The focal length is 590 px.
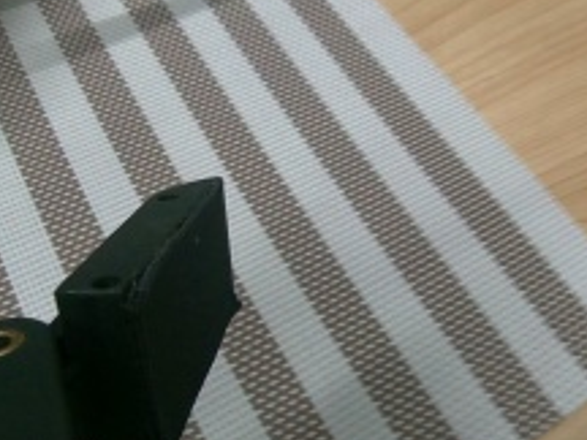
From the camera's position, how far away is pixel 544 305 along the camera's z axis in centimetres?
13.6

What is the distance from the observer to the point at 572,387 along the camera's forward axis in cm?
12.5

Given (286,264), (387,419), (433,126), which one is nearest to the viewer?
(387,419)

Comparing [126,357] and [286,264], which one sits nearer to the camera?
[126,357]

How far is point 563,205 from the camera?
0.151m

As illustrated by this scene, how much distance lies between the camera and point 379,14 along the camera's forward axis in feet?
0.624

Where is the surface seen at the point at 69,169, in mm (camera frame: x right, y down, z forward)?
(-57, -13, 163)

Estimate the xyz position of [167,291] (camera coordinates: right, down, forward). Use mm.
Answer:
(-16, 10, 82)

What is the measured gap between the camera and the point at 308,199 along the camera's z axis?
15.5cm

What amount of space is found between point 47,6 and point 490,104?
138 millimetres

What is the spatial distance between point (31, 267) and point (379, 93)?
102 millimetres

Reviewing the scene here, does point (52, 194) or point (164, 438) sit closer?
point (164, 438)

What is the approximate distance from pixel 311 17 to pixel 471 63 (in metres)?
0.053

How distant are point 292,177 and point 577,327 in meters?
0.082

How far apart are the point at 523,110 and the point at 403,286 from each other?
70 millimetres

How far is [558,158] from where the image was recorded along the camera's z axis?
6.25 inches

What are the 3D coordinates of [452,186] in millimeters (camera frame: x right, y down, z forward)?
(43, -9, 155)

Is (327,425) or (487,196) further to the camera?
(487,196)

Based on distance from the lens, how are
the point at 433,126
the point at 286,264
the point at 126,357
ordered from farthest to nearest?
the point at 433,126 > the point at 286,264 > the point at 126,357

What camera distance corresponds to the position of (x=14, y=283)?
0.483 feet

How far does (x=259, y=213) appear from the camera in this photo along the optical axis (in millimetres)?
153

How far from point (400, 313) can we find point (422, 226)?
0.082ft

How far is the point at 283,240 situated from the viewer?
0.149m
